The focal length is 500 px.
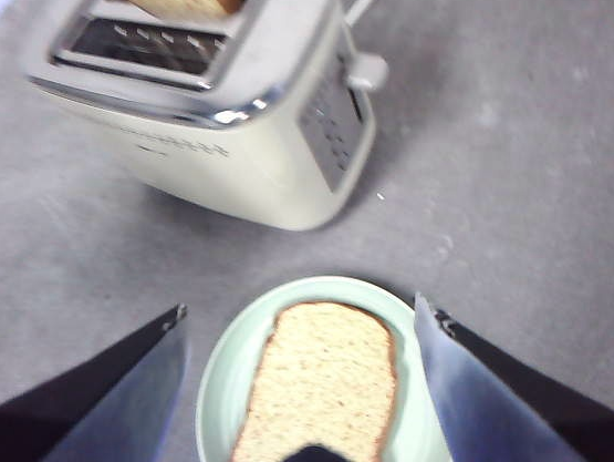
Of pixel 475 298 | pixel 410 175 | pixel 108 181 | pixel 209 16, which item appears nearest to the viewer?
pixel 209 16

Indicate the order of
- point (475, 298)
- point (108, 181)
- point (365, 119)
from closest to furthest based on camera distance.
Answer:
point (475, 298) → point (365, 119) → point (108, 181)

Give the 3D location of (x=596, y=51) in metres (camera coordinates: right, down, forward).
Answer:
(0.268, -0.166, 0.460)

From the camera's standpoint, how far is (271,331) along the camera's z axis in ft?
1.413

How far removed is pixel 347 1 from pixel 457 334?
0.559 metres

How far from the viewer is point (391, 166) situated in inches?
18.62

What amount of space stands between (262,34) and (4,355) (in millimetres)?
418

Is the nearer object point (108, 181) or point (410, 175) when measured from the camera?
point (410, 175)

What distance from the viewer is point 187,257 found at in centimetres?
49.6

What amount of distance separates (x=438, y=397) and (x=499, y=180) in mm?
355

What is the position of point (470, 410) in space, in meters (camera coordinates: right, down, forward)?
(0.033, 0.036, 0.102)

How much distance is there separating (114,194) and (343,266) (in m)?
0.285

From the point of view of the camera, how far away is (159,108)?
33.3cm

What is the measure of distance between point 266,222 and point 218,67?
0.165 metres

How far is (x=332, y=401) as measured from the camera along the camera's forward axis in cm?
37.9

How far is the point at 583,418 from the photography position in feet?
0.256

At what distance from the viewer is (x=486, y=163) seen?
1.461ft

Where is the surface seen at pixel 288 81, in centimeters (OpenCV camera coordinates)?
(-1.2, -9.5, 31.4)

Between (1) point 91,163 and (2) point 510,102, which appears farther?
(1) point 91,163

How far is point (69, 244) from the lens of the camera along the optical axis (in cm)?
55.0

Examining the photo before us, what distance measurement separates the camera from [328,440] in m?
0.366

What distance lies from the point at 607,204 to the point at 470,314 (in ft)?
0.460

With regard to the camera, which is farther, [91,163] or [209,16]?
[91,163]
